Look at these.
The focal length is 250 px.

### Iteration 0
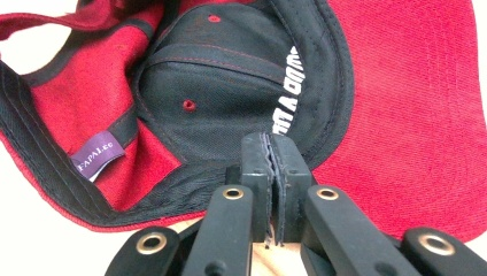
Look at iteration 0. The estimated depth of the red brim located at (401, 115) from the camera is 140 mm.
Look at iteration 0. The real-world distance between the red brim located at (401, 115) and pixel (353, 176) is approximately 49 mm.

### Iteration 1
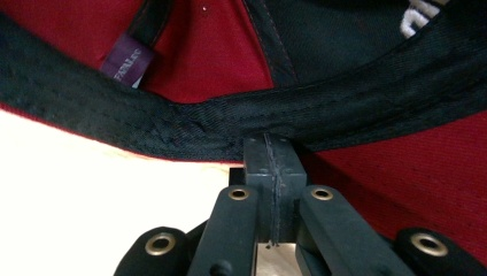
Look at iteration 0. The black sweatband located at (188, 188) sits 123 mm from the camera.
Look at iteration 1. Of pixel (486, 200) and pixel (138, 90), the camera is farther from pixel (138, 90).
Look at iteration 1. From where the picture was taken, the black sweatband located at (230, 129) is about 112 mm away.
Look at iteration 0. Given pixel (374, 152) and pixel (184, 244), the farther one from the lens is pixel (374, 152).
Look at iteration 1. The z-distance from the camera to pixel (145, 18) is 125 mm.
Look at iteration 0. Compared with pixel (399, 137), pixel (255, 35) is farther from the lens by 34 mm.
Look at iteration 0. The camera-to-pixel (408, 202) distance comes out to 117 mm.
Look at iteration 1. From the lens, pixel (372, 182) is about 108 mm away.
